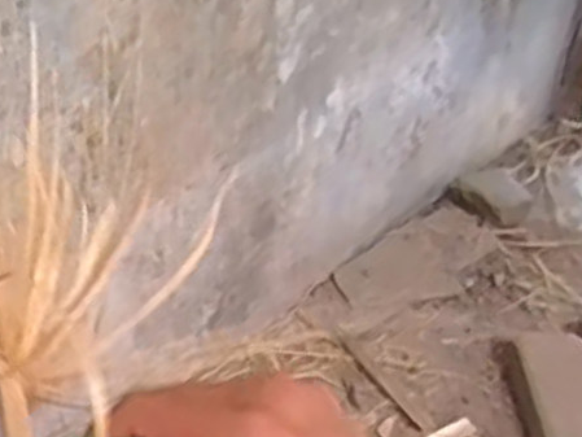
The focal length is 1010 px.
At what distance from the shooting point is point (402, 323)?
1.470 metres

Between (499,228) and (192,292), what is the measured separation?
0.615 metres

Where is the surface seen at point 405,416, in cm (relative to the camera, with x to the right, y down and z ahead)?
(14.8, 25.8, 131.0)

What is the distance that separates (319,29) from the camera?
1225mm

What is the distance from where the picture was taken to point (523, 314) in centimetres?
151.2

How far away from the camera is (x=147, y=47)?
1.004m

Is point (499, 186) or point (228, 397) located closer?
point (228, 397)

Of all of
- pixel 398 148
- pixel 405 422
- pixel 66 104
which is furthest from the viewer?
pixel 398 148

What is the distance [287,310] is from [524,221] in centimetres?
45.2

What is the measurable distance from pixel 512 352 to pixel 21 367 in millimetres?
1064

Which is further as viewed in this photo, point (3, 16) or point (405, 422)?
point (405, 422)

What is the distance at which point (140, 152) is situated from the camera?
105.3 centimetres

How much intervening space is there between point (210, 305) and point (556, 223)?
2.256 ft

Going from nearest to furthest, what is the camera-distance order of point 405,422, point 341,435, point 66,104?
1. point 341,435
2. point 66,104
3. point 405,422

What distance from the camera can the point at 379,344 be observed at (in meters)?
1.428

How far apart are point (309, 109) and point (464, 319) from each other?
1.413 feet

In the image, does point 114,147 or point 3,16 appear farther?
point 114,147

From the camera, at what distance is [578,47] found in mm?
1978

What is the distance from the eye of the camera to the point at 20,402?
1.297ft

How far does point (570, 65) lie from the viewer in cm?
199.6

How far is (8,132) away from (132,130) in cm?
16.0

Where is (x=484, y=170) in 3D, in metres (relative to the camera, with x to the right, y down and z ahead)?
(0.337, -0.083, 1.763)

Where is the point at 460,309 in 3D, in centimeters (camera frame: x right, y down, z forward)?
(25.5, 13.6, 151.4)
